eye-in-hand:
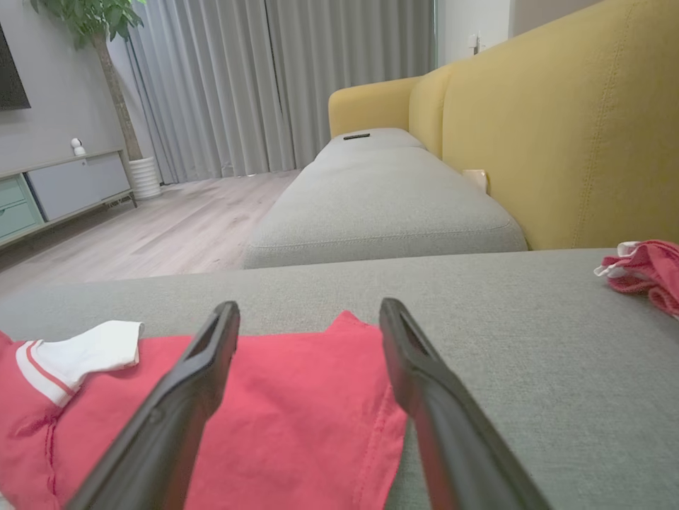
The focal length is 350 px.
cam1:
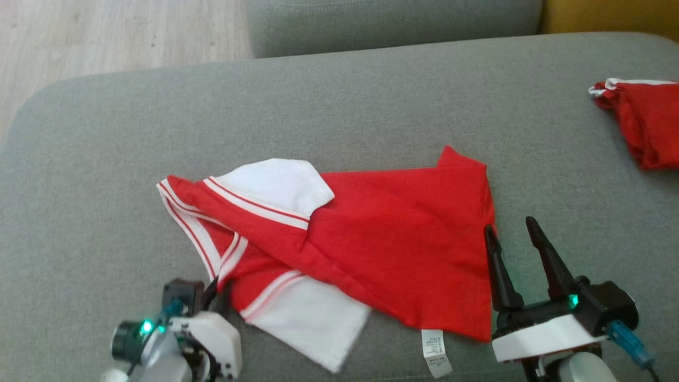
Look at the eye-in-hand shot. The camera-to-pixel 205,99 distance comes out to 3.69 meters.
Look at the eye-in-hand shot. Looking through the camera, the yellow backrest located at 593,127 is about 0.54 meters away.
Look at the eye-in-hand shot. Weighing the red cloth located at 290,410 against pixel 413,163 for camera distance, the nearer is the red cloth located at 290,410.
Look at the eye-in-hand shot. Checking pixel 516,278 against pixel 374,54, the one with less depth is pixel 516,278.
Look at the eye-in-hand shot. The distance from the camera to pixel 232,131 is 3.80 meters.
